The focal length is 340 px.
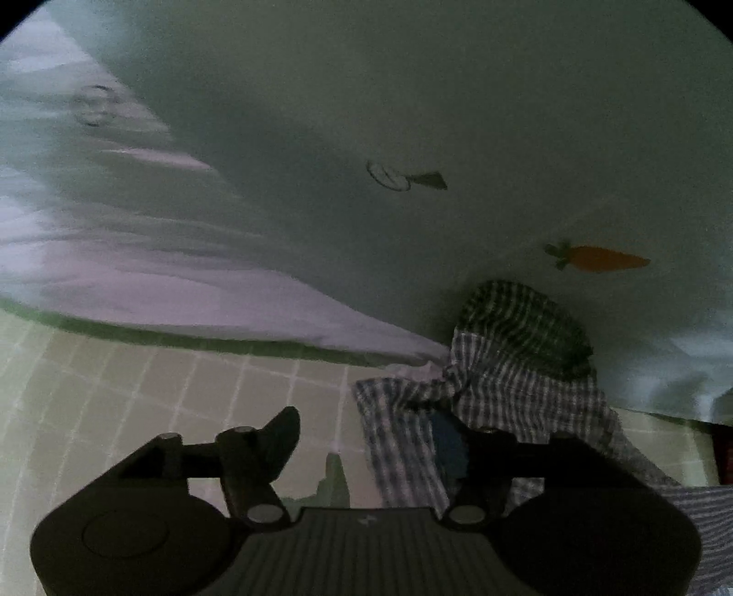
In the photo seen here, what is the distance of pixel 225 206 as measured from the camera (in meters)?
0.20

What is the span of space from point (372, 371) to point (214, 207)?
0.16m

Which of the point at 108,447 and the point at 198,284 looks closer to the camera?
the point at 108,447

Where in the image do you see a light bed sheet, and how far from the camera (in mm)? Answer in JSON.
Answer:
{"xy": [412, 92], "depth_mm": 145}

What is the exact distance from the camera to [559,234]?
20.6 centimetres

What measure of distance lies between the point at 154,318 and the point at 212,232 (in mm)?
76

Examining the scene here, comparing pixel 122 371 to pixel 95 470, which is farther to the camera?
pixel 122 371

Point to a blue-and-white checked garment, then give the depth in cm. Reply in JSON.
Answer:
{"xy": [513, 390], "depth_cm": 24.3}

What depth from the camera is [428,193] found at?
19.9 centimetres

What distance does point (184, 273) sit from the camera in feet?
0.72

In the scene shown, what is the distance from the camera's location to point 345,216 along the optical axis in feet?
0.71

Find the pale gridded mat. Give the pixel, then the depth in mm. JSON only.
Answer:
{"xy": [138, 394], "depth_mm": 196}

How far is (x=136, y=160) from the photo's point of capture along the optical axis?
16.2 cm

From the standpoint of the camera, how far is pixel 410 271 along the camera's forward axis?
0.824ft

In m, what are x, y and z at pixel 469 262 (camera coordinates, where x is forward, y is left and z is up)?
(0.241, -0.079, 0.053)

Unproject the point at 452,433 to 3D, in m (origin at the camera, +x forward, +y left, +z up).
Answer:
(0.113, -0.031, -0.035)

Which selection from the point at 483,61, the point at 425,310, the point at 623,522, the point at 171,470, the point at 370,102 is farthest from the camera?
the point at 425,310

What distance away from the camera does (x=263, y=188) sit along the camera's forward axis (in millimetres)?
195

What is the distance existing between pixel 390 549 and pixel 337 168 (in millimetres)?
195
